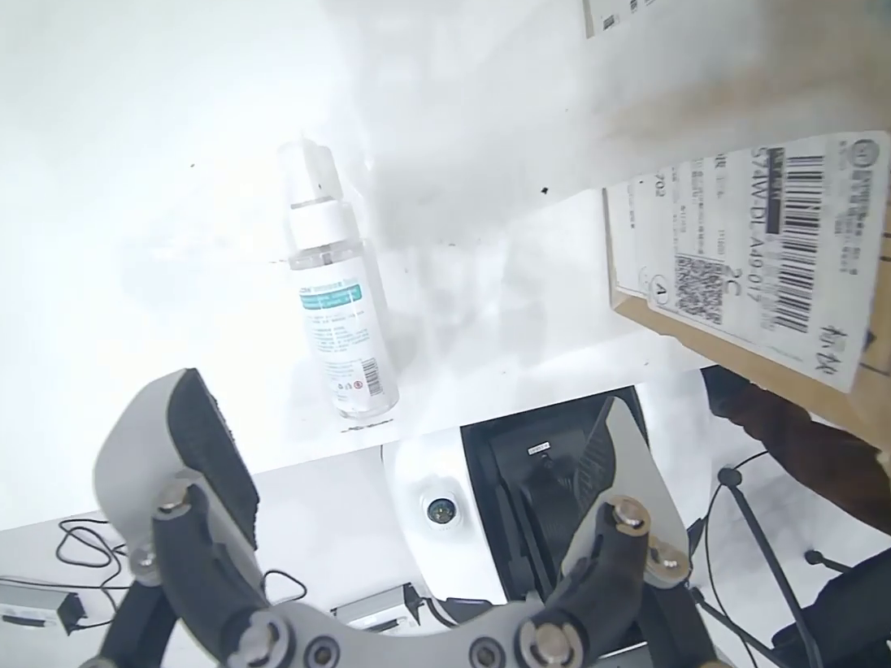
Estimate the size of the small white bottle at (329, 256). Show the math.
True size ~ 14.4 cm
Opposite edges: (300, 142), (372, 417)
Apparent size = sqrt((372 - 300)**2 + (417 - 142)**2) = 284 px
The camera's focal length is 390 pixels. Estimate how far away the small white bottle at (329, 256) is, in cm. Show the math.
Depth = focal length * true size / apparent size = 390 * 14.4 / 284 = 19.8 cm
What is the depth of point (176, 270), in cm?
21.5
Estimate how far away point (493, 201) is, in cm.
21.4
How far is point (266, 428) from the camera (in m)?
0.264
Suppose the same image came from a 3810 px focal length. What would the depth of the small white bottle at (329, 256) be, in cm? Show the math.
Depth = focal length * true size / apparent size = 3810 * 14.4 / 284 = 193.2 cm
